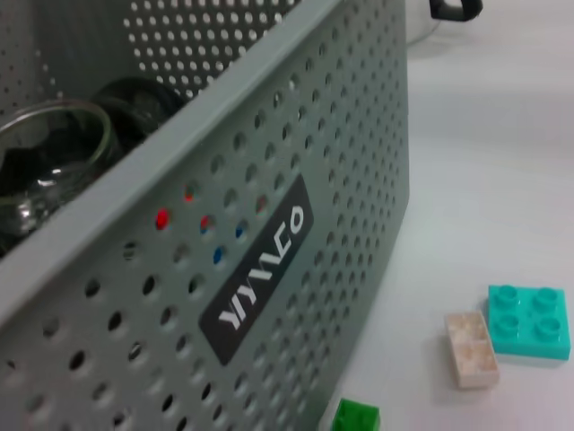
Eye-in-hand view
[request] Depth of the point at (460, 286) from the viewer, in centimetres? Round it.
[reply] 26cm
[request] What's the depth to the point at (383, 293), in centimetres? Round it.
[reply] 27cm
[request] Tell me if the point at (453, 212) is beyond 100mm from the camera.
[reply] Yes
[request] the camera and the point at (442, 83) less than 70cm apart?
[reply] Yes
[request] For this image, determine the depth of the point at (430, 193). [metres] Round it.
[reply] 0.32m
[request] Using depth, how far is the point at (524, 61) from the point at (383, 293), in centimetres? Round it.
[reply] 25cm
